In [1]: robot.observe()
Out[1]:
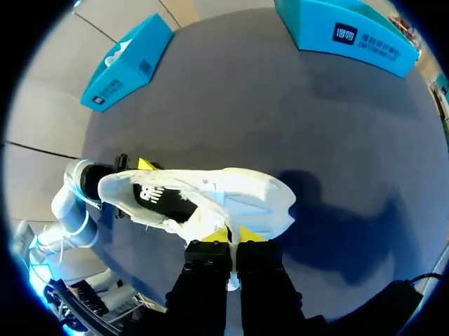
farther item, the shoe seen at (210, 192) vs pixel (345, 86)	pixel (345, 86)
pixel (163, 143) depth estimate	27.6 cm
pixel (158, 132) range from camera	28.4 cm
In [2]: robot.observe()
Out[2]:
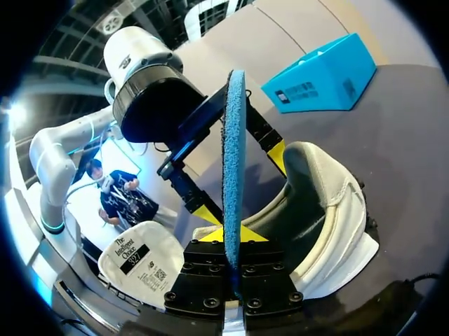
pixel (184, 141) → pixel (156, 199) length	189.9 cm
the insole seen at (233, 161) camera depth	6.2 cm
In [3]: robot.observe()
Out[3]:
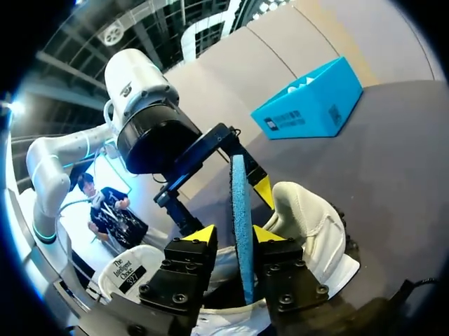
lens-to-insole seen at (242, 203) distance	7.3 cm
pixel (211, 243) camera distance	9.6 cm
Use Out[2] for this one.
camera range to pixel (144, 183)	165.1 cm
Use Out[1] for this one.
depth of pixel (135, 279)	27.0 cm
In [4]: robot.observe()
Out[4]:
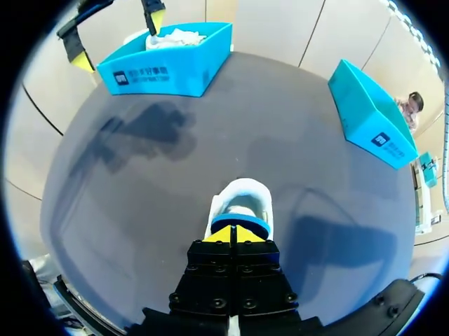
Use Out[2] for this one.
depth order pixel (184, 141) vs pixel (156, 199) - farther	pixel (156, 199)
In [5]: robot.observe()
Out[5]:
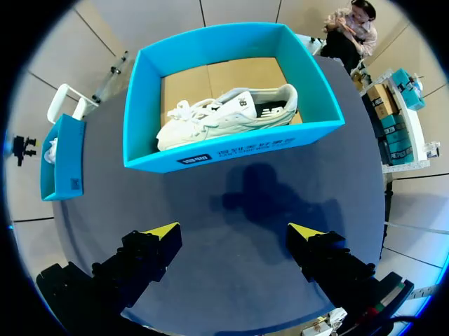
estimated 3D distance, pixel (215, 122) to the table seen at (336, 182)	33.1 cm
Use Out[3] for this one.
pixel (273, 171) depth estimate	39.7 cm
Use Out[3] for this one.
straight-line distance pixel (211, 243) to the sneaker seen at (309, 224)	6.8 cm
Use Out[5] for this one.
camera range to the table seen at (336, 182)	31.8 cm
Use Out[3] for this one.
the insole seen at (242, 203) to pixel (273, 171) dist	34.0 cm
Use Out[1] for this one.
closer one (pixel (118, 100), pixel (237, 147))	pixel (237, 147)
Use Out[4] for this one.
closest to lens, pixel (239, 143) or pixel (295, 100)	pixel (239, 143)
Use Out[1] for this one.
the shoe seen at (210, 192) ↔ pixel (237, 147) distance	11.3 cm
